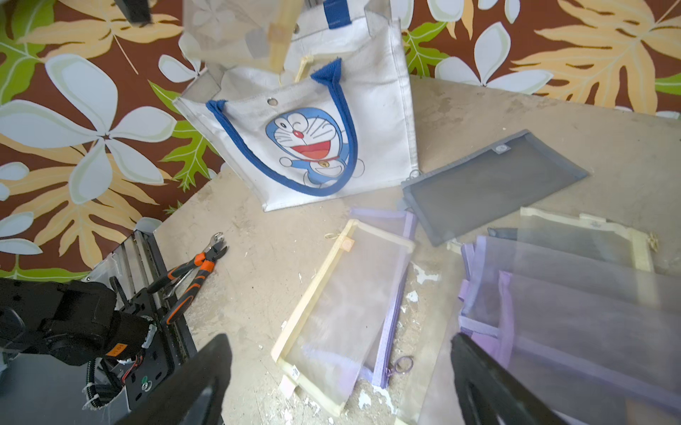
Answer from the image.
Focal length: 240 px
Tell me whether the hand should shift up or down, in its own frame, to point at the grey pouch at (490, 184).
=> down
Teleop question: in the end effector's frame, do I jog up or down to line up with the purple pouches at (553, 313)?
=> down
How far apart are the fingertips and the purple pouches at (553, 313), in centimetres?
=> approximately 24.9 cm
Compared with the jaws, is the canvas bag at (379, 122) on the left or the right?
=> right
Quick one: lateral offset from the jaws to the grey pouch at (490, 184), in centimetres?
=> right by 23.2 cm
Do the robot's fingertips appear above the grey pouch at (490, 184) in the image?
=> no
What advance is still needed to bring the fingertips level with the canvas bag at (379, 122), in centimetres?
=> approximately 29.4 cm
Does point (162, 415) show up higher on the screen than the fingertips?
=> no
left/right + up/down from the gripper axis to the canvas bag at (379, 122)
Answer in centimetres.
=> right by 5.5 cm and up by 4.3 cm
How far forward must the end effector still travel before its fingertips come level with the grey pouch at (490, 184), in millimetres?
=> approximately 288 mm
